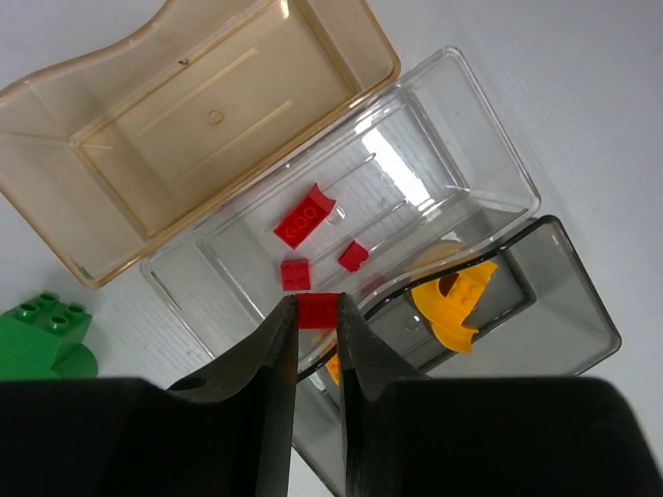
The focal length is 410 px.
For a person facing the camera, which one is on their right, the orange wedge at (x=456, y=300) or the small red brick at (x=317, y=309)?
The small red brick
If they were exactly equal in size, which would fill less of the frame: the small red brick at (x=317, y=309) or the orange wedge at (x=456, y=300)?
The orange wedge
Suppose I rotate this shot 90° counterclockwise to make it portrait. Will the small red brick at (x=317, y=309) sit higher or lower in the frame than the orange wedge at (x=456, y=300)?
Lower
